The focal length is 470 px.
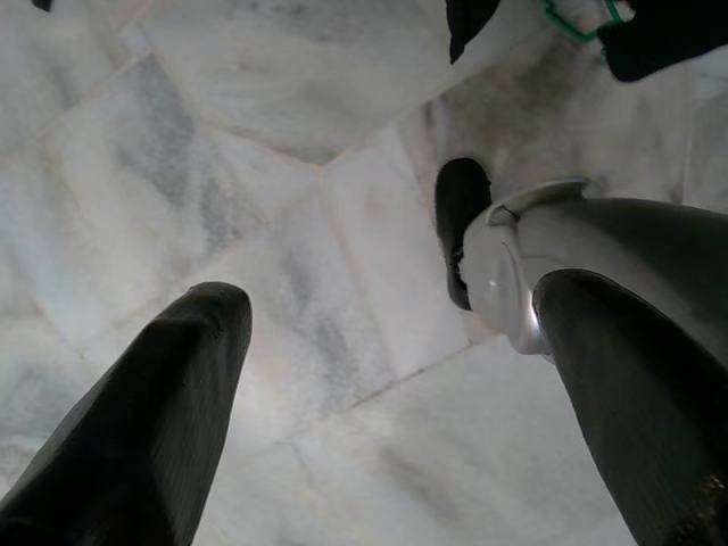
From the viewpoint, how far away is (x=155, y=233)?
639 mm

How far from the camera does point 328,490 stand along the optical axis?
2.272 feet

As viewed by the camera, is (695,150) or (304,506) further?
(304,506)

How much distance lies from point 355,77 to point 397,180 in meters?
0.137

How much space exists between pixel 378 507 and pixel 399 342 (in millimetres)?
266

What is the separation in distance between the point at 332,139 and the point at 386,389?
0.348m

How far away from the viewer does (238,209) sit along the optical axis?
620 millimetres

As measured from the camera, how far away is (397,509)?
68.6 centimetres

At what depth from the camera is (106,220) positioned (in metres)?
0.641

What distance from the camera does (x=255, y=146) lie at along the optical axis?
601 millimetres

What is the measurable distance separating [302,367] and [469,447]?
263 mm

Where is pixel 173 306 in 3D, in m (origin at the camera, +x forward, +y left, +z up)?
(0.084, 0.036, -0.006)

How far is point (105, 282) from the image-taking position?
661 mm

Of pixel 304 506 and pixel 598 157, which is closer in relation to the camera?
pixel 598 157

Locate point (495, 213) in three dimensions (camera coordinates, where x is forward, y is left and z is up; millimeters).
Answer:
(380, -104, 48)

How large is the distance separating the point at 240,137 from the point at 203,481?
0.582 meters

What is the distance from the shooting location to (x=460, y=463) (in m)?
0.659

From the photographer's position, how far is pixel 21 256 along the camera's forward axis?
0.668m

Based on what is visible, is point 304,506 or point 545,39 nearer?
point 545,39

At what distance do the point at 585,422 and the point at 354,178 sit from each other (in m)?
0.538

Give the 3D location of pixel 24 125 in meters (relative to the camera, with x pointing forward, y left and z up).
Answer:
(0.625, 0.470, 0.199)
